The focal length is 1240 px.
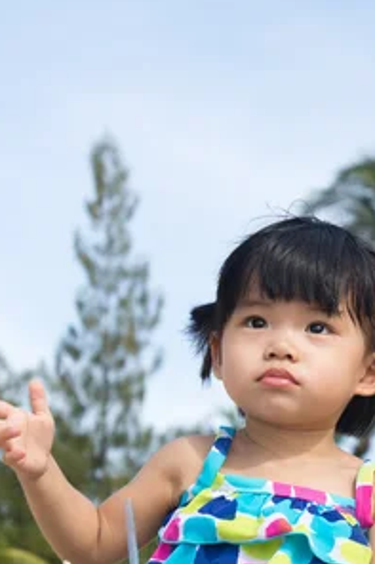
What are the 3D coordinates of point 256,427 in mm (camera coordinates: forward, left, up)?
(3087, -171, -364)

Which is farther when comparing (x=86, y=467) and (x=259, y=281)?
(x=86, y=467)

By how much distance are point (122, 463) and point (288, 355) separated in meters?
23.5

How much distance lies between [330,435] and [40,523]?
77 cm

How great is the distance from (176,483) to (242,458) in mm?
176

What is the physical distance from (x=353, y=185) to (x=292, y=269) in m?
23.0

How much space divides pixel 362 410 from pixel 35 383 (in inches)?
40.0

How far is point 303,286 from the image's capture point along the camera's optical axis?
9.70 ft

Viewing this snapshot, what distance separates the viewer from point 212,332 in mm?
3252

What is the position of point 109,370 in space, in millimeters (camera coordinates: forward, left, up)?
(26381, 1652, -1880)

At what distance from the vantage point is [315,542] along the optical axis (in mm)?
2741

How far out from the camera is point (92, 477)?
25670 mm

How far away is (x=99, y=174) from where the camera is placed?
91.0ft

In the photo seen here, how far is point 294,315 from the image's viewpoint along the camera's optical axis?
2972 millimetres

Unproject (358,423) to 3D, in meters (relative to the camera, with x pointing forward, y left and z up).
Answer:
(3.42, -0.48, -0.39)

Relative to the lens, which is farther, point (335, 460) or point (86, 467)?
point (86, 467)

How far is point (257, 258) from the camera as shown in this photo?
3026 millimetres

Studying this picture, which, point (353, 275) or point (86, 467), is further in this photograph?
point (86, 467)

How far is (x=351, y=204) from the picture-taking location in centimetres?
2546

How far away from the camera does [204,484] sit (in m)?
2.97

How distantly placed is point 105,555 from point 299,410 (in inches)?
22.8
